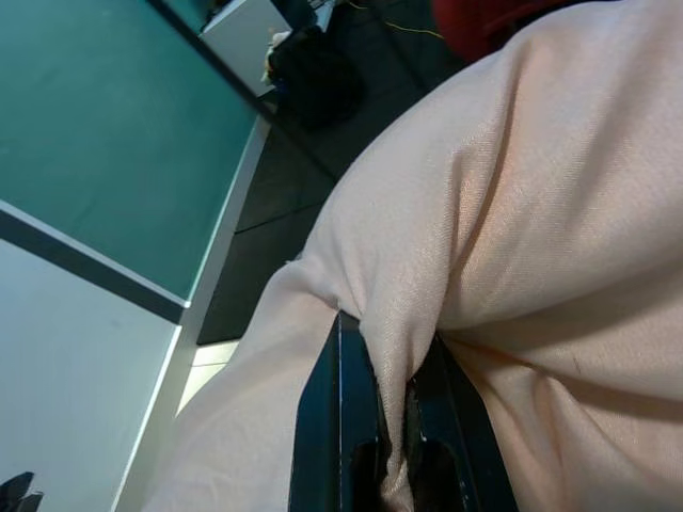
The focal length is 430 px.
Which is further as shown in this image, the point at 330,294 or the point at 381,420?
the point at 330,294

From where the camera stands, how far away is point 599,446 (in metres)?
0.089

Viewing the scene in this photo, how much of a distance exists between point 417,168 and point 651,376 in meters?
0.059

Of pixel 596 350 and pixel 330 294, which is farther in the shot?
pixel 330 294

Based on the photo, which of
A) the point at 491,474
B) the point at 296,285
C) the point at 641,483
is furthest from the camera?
the point at 296,285

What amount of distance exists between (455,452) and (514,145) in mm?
54

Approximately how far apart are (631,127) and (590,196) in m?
0.013

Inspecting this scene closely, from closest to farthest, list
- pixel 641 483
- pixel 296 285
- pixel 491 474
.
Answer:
pixel 491 474 < pixel 641 483 < pixel 296 285

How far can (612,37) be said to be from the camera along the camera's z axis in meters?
0.080

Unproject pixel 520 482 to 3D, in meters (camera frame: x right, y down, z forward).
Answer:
(0.035, 0.045, 0.084)

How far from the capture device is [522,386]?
9.4cm

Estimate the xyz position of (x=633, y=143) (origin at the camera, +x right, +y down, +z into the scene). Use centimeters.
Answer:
(4.9, -1.8, 7.2)

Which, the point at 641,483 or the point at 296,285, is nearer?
the point at 641,483

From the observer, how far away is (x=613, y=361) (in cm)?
8.5

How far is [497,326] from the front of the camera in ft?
0.304

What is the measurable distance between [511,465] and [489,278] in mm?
39

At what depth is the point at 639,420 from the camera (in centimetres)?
8.8

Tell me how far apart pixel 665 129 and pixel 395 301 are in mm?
51

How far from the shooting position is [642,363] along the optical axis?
0.081m

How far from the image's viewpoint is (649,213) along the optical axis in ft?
0.224

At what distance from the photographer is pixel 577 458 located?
8.9 cm

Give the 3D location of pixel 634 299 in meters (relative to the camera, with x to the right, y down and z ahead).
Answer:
(0.054, 0.009, 0.079)

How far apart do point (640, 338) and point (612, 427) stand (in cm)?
2.3
